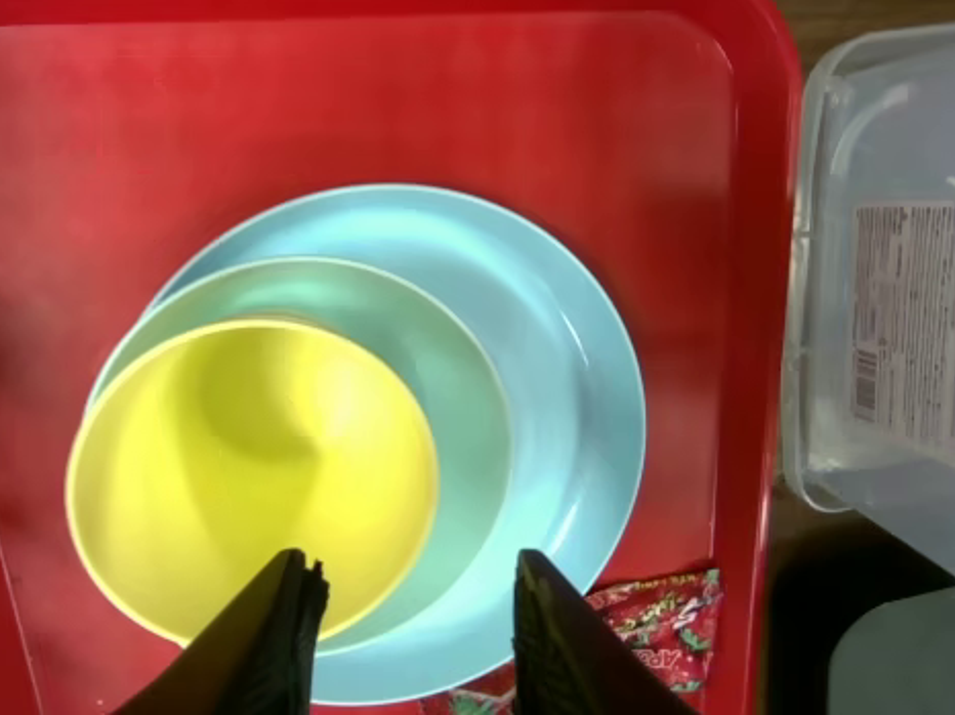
Side of the yellow cup located at [255, 451] with respect to the end effector: left or right? Reply in plain English.
Relative to the gripper, the yellow cup located at [255, 451] is on the left.
Side of the red tray located at [62, 119] with respect to the end effector: left or right? Reply in plain English.
Relative to the gripper, the red tray located at [62, 119] is on the left.
In the gripper's own coordinates, how far up or down is the red tray located at [62, 119] from its approach axis? Reply in plain English.
To bring the jaws onto the red tray located at [62, 119] vertically in the wrist view, the gripper should travel 0.05m up.
Looking down the gripper's axis, how far ahead of the tips is the yellow cup located at [255, 451]? Reply in plain English.
Counting only the direction the gripper points, the yellow cup located at [255, 451] is ahead of the jaw tips by 0.11m.
Tell me whether the jaws would still fall short of the red tray located at [62, 119] once pushed 0.1m along their axis.
yes
